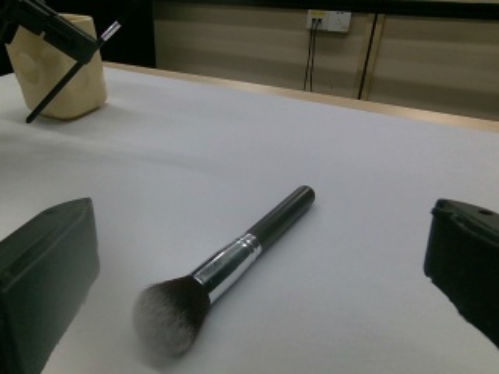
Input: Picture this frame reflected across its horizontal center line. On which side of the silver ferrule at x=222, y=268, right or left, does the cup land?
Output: Left
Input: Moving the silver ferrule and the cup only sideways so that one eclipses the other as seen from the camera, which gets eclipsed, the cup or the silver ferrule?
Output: The cup
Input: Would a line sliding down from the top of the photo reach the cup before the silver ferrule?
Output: Yes
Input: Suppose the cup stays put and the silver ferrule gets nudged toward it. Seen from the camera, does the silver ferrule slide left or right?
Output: Left
